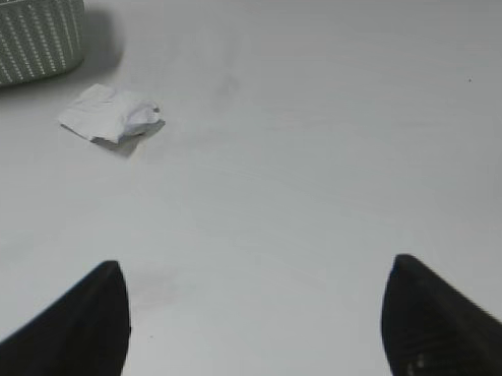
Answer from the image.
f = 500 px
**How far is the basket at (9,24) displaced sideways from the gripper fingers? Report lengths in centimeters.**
left 20.6 centimeters

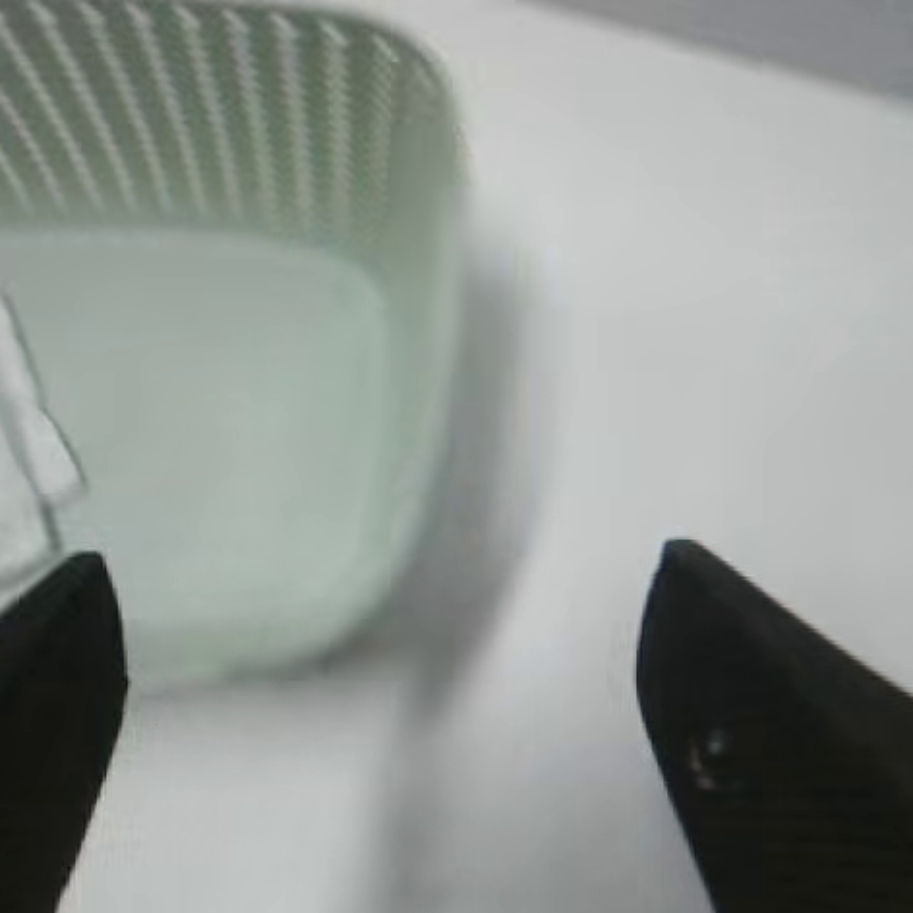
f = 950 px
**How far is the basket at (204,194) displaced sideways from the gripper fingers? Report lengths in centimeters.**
left 4.7 centimeters

